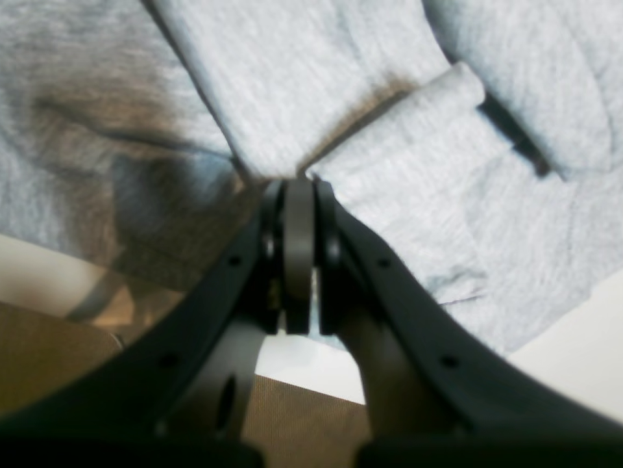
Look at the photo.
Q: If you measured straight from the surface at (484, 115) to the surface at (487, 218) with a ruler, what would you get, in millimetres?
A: About 40 millimetres.
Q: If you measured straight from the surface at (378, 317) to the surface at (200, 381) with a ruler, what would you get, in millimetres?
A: About 35 millimetres.
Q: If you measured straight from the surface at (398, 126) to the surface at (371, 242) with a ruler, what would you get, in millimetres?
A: About 43 millimetres.
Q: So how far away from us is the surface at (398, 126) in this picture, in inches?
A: Its depth is about 4.4 inches.
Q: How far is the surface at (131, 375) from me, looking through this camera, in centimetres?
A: It's 5.4 centimetres away.
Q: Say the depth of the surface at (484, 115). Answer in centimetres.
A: About 11.8 centimetres.
